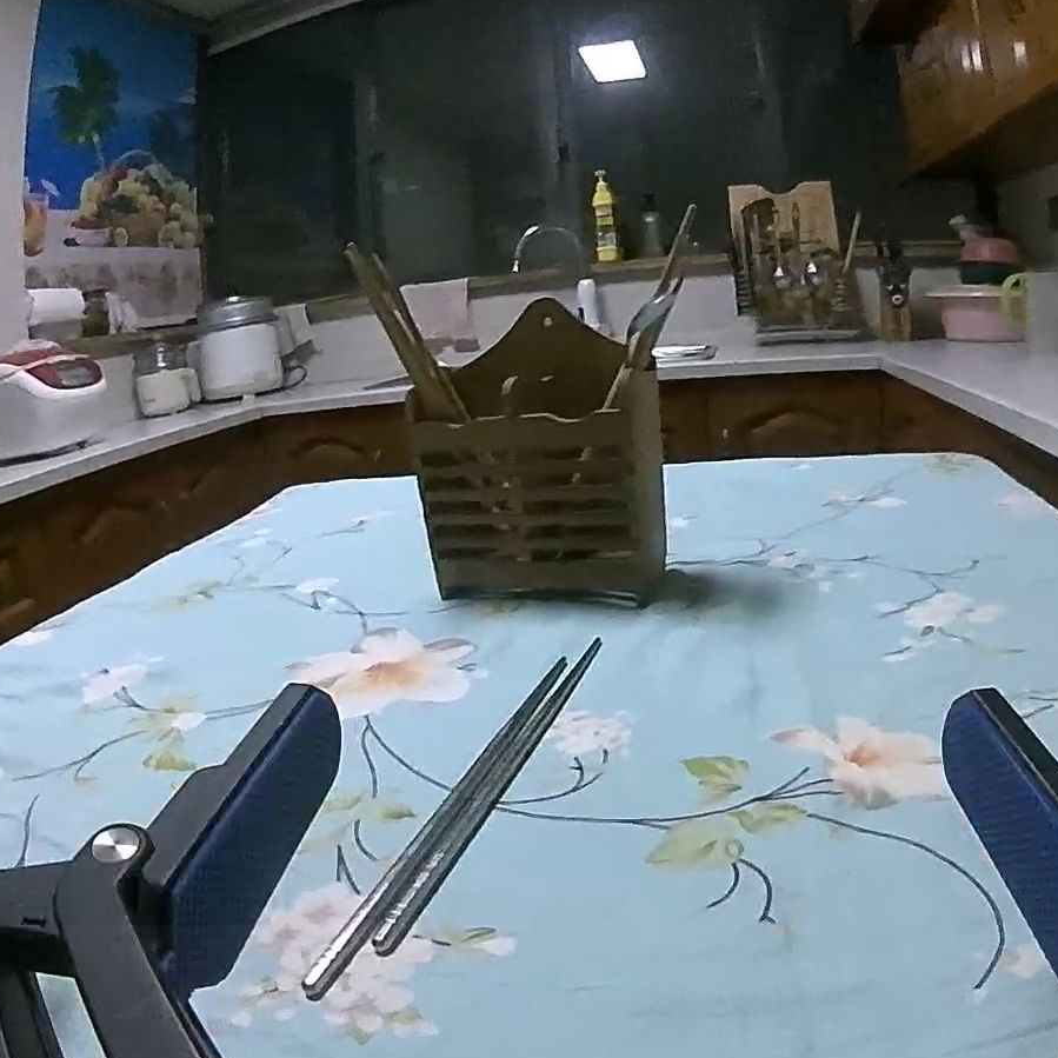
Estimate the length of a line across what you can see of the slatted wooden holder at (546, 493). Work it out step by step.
Physical size: about 19.1 cm
Edge pixels: (528, 306), (542, 593)
Apparent size = sqrt((542 - 528)^2 + (593 - 306)^2) = 287 px
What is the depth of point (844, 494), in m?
0.617
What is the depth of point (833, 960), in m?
0.164
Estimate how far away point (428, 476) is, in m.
0.448
